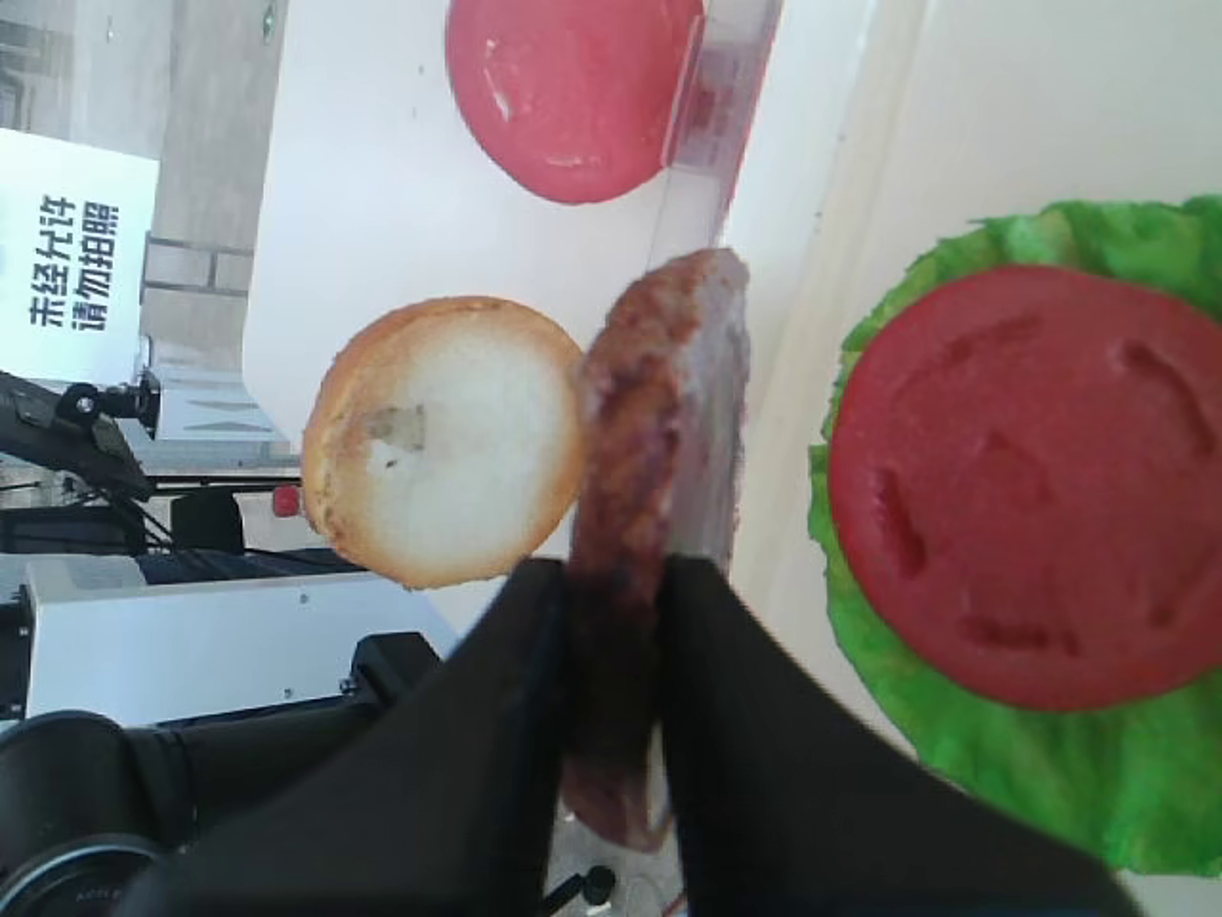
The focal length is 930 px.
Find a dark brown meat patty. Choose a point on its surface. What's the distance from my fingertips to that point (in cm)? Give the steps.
Where the fingertips would meet: pixel (613, 618), depth ≈ 12.2 cm
Dark brown meat patty: pixel (650, 459), depth ≈ 10.7 cm
Ahead = object depth − fingertip depth = 10.7 − 12.2 = -1.5 cm
Right of the fingertips ≈ 0.4 cm
Down from the fingertips ≈ -2.1 cm
Straight-line distance = √(ahead² + right² + down²) = √((-1.5)² + 0.4² + (-2.1)²) = 2.6 cm
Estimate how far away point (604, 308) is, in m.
0.333
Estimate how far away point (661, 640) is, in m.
0.114
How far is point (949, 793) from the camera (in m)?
0.068
